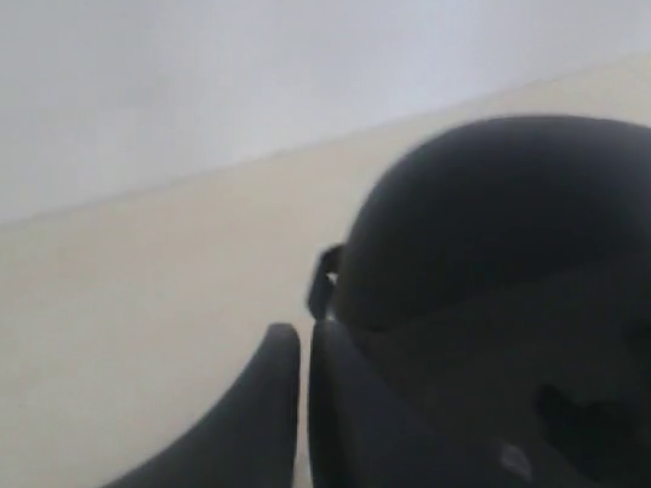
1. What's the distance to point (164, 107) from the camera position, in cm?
61.1 centimetres
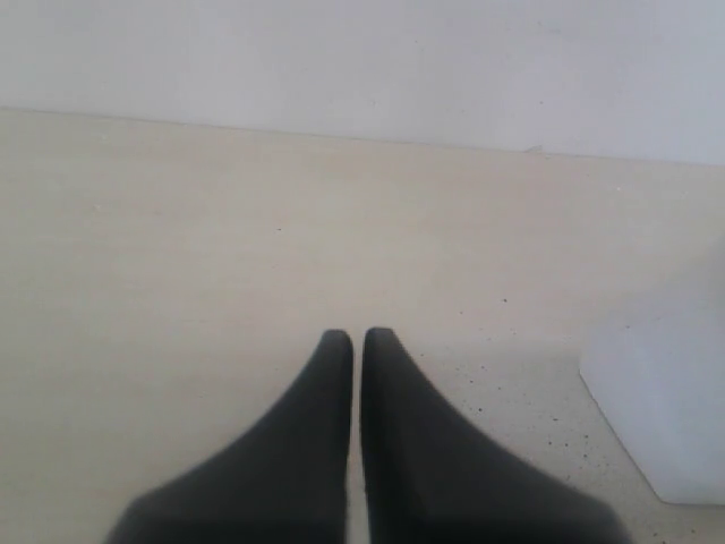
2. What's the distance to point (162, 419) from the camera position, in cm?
32.0 centimetres
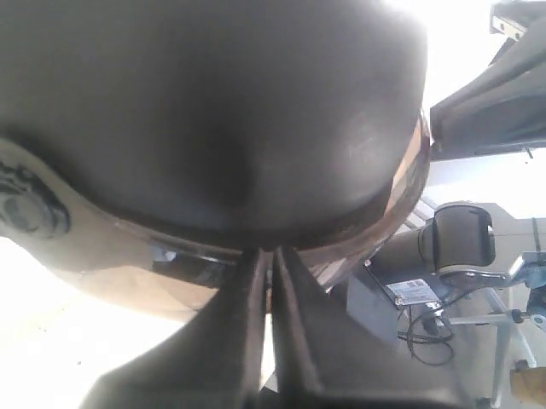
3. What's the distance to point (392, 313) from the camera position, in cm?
58.6 centimetres
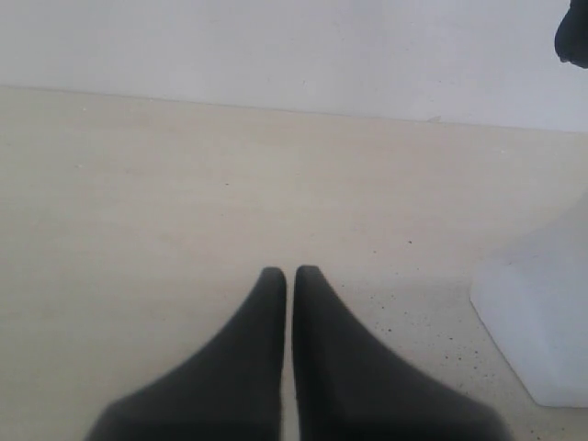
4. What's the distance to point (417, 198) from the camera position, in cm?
52.5 centimetres
